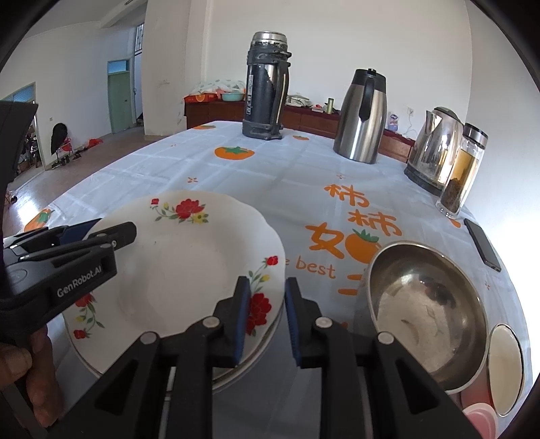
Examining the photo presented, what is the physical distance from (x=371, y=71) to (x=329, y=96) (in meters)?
2.103

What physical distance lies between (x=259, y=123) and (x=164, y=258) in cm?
48.2

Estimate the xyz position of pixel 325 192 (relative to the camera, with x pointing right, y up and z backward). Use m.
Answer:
(0.099, 0.061, -0.318)

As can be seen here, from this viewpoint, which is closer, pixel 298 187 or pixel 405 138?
pixel 298 187

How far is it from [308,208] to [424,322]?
20.2cm

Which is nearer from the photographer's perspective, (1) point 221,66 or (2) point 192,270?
(2) point 192,270

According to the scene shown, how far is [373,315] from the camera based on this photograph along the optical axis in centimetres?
9.2

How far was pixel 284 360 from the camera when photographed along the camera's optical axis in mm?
124

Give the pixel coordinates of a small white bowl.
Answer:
(506, 367)

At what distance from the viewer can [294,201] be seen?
0.288 meters

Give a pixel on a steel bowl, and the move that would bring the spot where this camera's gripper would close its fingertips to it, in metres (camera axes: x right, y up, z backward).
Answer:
[425,310], offset (0.127, -0.027, 0.011)

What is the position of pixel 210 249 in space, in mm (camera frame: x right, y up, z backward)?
(-46, -16, -176)

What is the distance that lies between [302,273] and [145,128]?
437.6cm

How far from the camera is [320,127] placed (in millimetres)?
1896

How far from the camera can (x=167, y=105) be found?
276.7cm

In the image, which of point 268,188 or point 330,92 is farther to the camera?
point 330,92

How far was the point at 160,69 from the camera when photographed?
2.384 metres

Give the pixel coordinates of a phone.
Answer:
(482, 244)

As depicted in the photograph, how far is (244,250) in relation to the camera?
0.161m

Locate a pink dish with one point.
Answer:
(481,417)

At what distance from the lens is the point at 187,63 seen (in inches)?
86.93
